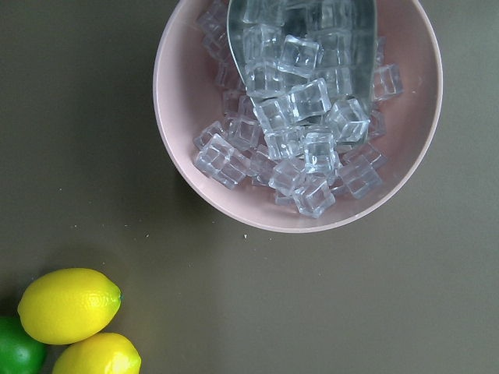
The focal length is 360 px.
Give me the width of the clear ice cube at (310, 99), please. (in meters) approx. 0.03 m
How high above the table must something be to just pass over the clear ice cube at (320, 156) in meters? approx. 0.09 m
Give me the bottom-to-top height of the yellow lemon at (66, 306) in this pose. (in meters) approx. 0.06 m
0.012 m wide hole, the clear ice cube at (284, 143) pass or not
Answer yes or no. no
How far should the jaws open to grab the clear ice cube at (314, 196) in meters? approx. 0.03 m
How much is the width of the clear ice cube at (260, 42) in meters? approx. 0.03 m
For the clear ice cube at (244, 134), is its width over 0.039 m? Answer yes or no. no
